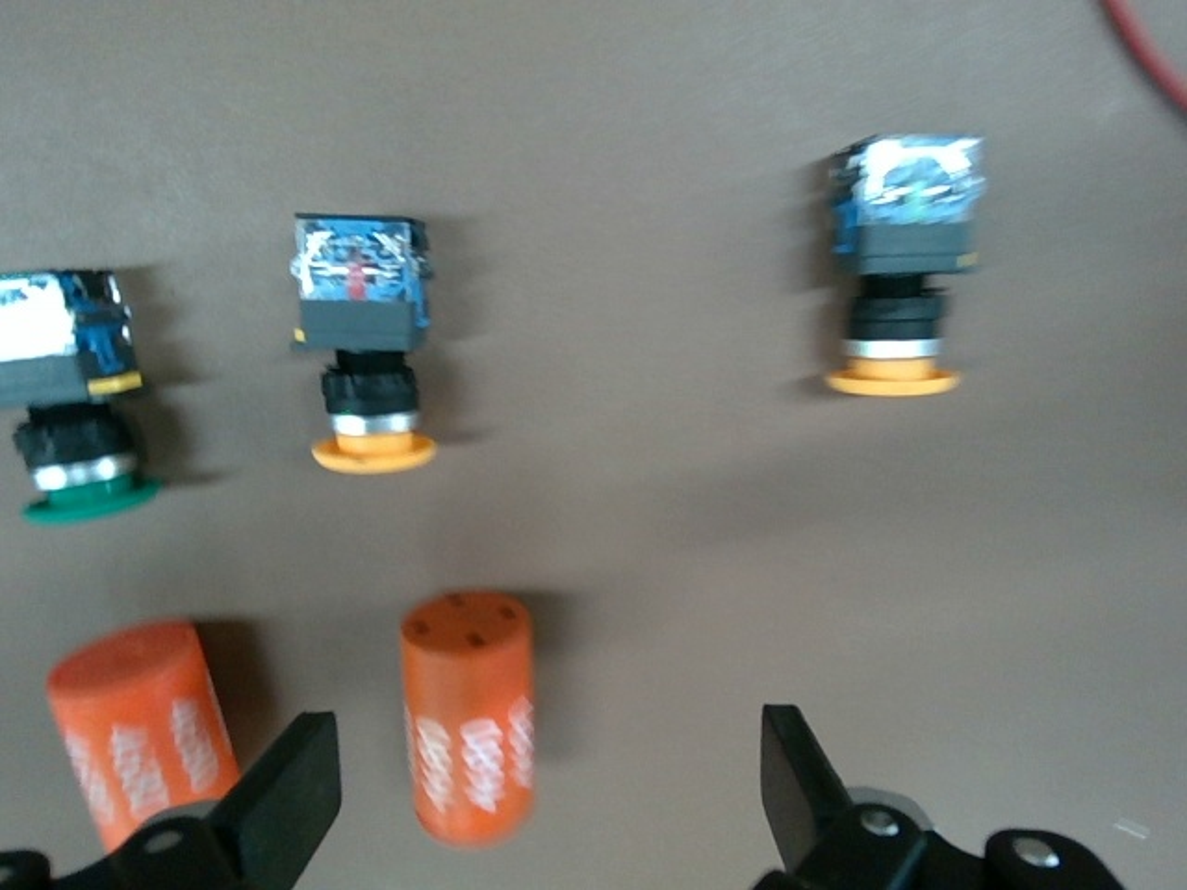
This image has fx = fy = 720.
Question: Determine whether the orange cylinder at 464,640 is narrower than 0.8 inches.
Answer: no

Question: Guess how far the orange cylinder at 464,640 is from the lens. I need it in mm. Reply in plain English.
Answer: The camera is separated from the orange cylinder at 464,640 by 246 millimetres.

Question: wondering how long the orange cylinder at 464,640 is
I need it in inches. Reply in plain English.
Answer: The length of the orange cylinder at 464,640 is about 3.5 inches.

